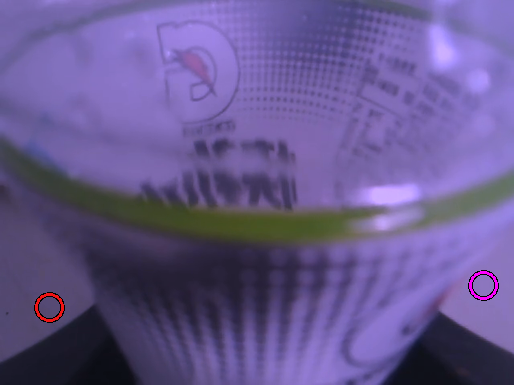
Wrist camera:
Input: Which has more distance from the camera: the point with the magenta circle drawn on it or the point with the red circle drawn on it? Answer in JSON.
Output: {"answer": "point with the magenta circle drawn on it"}
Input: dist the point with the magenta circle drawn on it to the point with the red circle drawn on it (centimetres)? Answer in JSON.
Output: {"answer_cm": 27.7}
